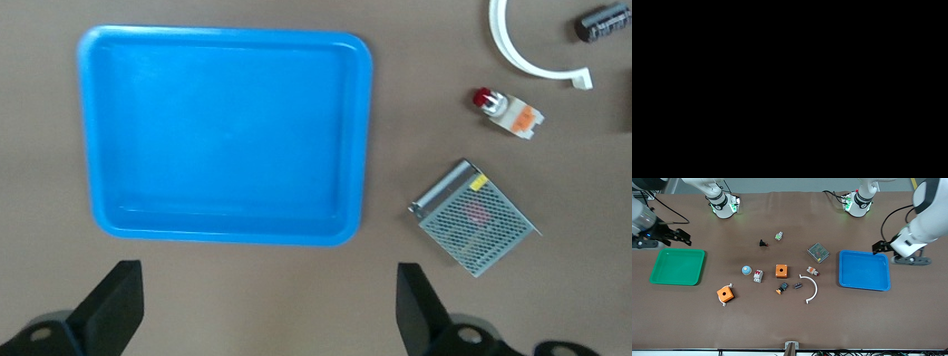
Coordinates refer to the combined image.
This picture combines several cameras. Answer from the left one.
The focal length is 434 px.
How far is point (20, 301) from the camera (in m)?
0.60
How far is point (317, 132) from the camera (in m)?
0.54
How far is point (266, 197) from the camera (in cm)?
55.8
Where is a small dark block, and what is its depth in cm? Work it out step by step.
Pixel: (603, 22)
Endpoints: (598, 9), (608, 35)
Size in pixels = √((608 - 598)² + (35 - 9)²) = 28 px
Physical size ≈ 3.2 cm
Depth = focal length × physical size / size in pixels = 434 × 3.2 / 28 = 49.6 cm
